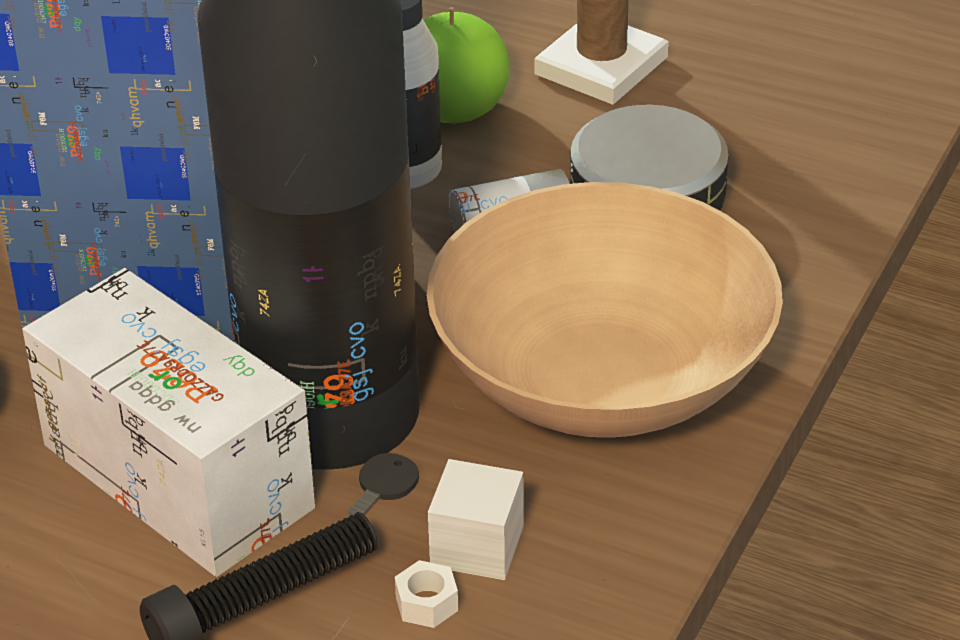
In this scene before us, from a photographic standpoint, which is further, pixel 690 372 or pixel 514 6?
pixel 514 6

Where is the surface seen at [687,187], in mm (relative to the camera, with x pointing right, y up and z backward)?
(110, 70, -1227)

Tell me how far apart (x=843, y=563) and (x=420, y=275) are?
1.15 metres

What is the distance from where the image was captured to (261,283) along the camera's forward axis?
41.36 inches

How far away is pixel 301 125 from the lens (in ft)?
3.23

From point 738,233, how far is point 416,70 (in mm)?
200

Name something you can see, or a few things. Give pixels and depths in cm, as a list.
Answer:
- bowl (604, 306): 119.7 cm
- box (172, 419): 103.4 cm

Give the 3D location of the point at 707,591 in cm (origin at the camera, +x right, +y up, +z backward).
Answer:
(10.4, -12.4, -106.5)

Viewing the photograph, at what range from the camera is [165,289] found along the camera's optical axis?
1171 mm

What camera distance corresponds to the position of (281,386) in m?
1.05

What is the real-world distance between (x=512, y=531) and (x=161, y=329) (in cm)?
18.8

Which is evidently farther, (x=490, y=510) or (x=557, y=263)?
(x=557, y=263)

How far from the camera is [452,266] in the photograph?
115.9cm

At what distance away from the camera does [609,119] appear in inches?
50.10

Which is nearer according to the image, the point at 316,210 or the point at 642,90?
the point at 316,210

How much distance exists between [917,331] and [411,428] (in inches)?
58.76

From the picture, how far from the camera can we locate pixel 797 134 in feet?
4.33

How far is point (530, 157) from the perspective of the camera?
51.42 inches
